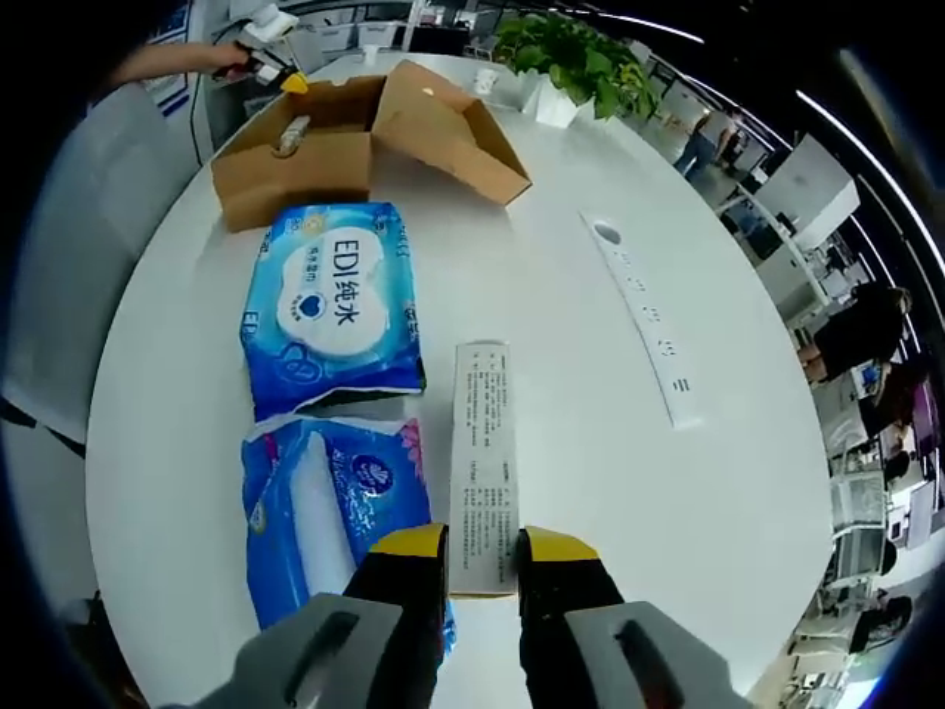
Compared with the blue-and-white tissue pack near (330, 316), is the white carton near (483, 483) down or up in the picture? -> Down.
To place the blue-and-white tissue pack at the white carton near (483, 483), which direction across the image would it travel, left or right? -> Right.
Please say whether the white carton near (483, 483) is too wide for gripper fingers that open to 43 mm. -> No.
